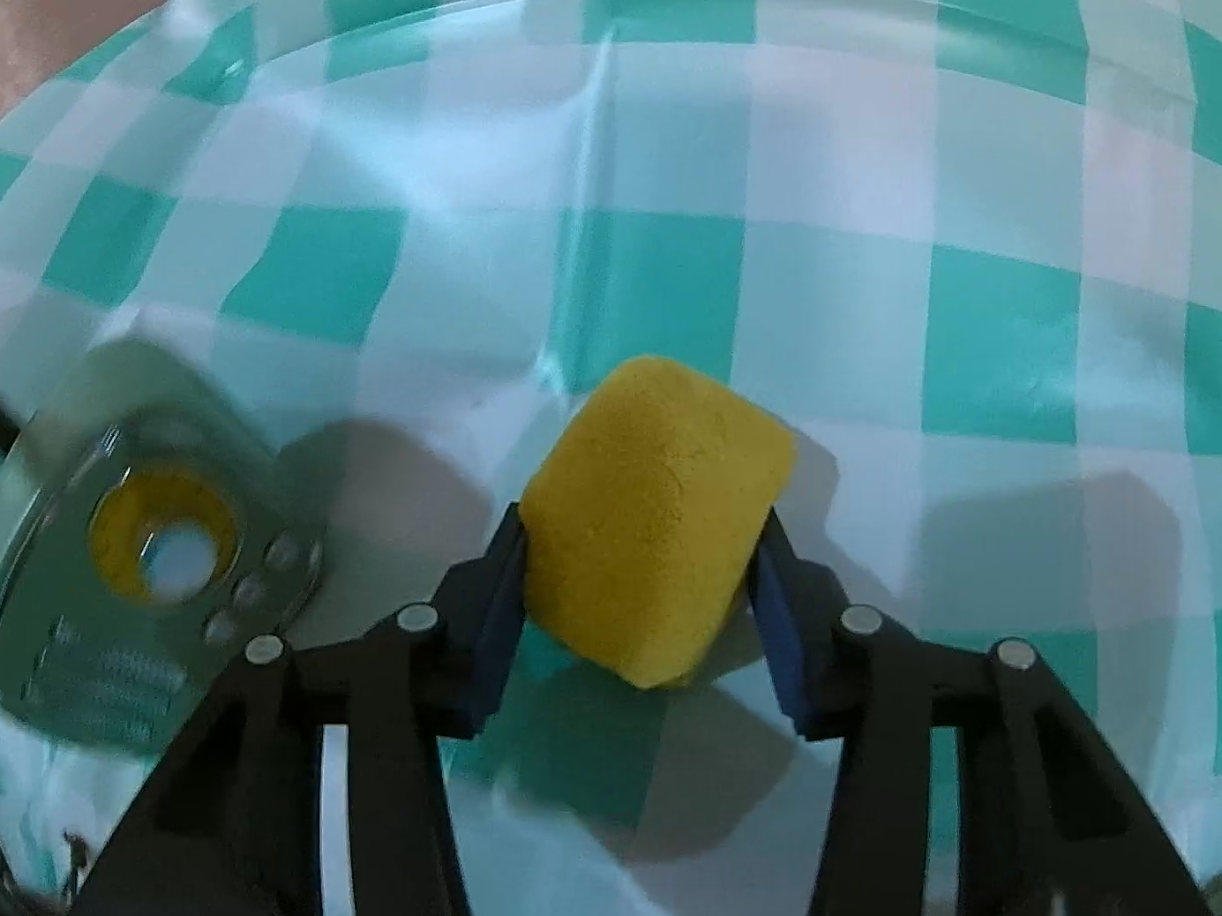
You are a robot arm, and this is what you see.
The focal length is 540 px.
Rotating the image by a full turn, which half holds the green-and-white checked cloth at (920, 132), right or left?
right
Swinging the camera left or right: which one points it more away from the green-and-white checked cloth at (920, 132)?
left
